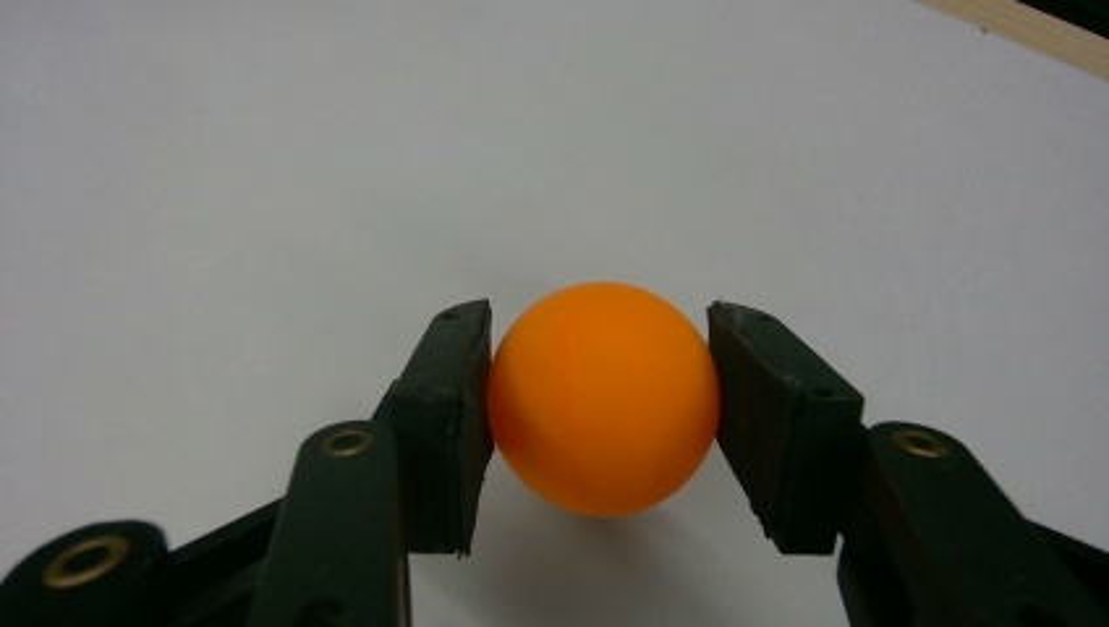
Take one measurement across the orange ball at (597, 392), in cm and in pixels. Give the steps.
Real size ≈ 3.5 cm
Endpoints: (521, 317), (684, 479)
Apparent size = sqrt((684 - 521)^2 + (479 - 317)^2) = 230 px
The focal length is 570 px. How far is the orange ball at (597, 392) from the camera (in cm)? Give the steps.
Depth = focal length * real size / apparent size = 570 * 3.5 / 230 = 8.7 cm
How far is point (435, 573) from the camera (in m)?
0.122
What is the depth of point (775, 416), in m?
0.074
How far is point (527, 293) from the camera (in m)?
0.159
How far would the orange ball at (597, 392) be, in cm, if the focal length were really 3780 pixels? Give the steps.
Depth = focal length * real size / apparent size = 3780 * 3.5 / 230 = 57.5 cm
